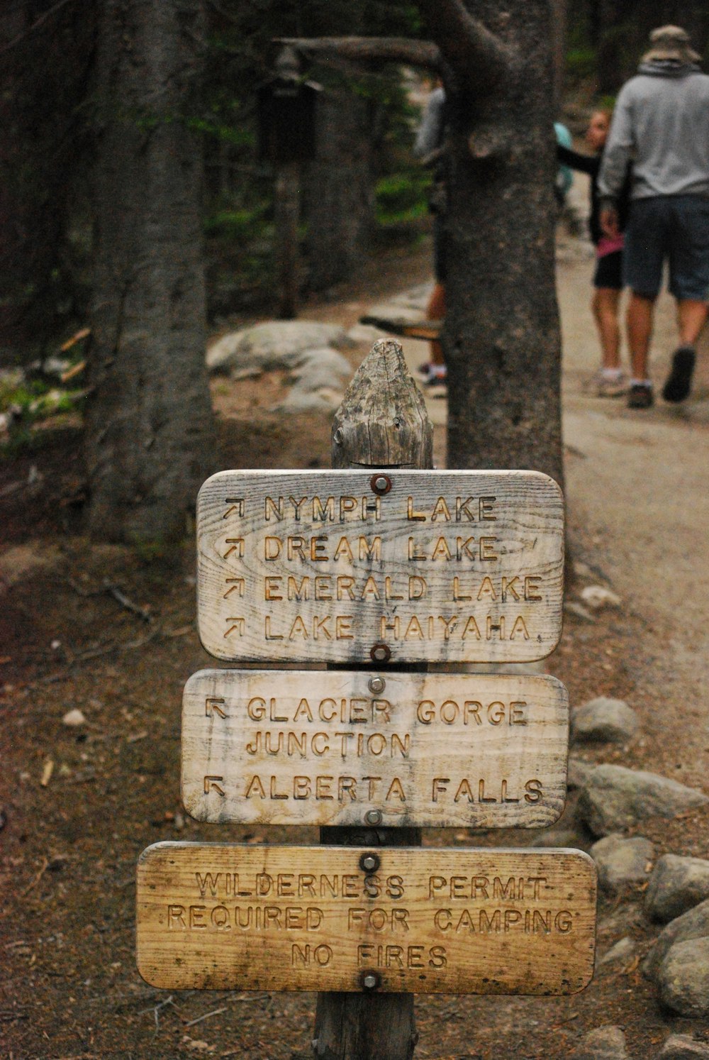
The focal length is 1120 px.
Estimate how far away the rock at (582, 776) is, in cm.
435.9
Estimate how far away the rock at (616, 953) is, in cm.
335.7
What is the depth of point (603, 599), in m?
5.633
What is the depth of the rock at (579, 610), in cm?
549.2
